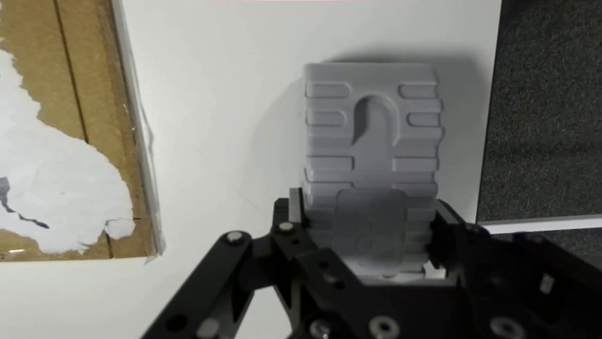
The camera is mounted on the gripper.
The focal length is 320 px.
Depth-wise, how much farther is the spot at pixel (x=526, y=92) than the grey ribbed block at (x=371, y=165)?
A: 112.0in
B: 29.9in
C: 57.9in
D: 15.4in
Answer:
B
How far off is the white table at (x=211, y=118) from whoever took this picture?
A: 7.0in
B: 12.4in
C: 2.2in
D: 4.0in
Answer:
A
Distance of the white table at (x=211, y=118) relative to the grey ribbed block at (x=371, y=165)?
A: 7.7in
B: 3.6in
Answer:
B
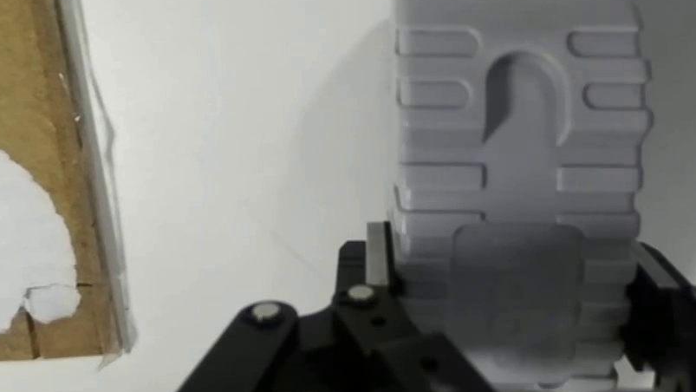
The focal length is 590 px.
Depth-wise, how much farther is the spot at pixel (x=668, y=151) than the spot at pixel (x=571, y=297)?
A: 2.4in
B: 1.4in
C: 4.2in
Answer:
B
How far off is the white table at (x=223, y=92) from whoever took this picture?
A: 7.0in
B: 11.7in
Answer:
A
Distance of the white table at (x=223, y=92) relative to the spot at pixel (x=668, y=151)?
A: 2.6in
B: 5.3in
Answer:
B
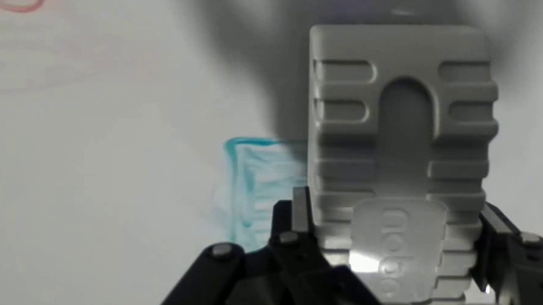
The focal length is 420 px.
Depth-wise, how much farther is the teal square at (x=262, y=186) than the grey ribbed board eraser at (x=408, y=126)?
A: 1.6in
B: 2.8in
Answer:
B
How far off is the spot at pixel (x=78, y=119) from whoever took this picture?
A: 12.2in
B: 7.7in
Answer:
B
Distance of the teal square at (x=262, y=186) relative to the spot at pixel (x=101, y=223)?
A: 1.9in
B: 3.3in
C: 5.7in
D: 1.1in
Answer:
B
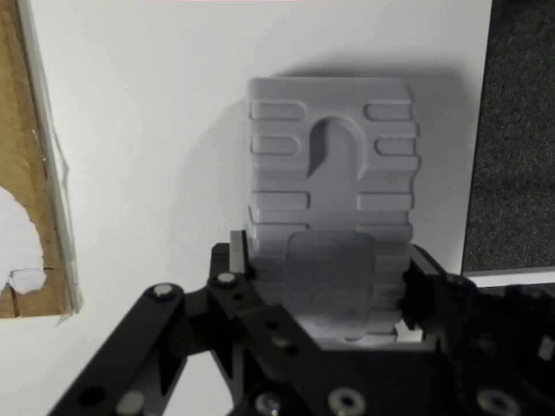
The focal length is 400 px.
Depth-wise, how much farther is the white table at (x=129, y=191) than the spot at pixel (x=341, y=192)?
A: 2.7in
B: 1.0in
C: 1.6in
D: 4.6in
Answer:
C
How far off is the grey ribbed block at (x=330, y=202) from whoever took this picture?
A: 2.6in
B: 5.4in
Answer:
B
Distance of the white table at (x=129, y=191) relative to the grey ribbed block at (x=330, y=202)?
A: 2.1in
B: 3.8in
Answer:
B
